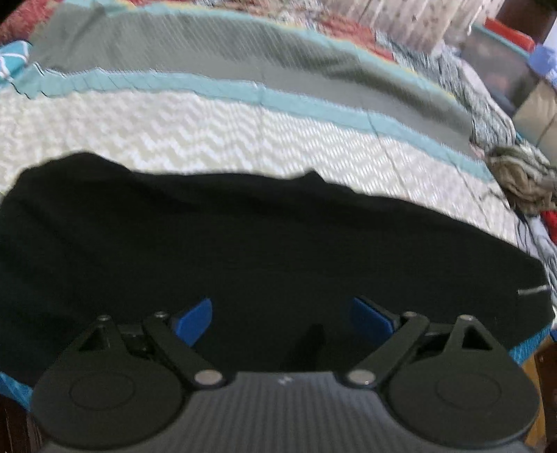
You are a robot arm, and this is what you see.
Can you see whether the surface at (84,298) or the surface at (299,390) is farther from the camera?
surface at (84,298)
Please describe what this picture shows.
The picture shows a black garment spread across a pale, patterned bed cover with grey and light blue bands, with a robot gripper in the foreground and other fabrics at the upper right.
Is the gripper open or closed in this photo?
The gripper is open.
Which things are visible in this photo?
A black garment, a patterned bed cover, assorted fabrics, and a two-fingered gripper.
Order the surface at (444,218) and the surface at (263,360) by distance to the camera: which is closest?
surface at (263,360)
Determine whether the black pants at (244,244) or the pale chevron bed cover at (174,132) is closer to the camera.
black pants
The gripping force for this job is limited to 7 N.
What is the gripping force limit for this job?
The gripping force limit is 7 N.
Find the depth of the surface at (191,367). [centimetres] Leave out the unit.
6.2
